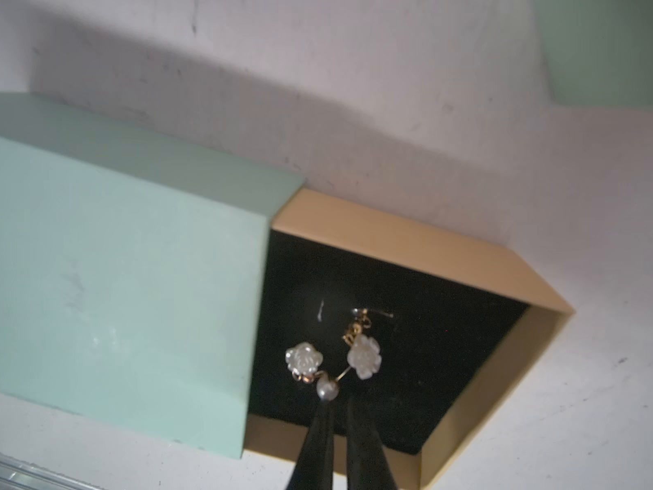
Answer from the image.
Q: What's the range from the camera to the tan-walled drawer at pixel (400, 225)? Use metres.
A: Its depth is about 0.084 metres.
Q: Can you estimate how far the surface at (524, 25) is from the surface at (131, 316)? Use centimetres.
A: approx 12.2 centimetres
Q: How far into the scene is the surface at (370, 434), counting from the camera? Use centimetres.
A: 7.3 centimetres from the camera.
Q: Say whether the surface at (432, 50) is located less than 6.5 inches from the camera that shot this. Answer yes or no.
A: Yes
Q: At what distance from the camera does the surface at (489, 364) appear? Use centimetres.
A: The camera is 9.0 centimetres from the surface at (489, 364).
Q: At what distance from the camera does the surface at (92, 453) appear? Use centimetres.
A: Depth: 17.5 centimetres.
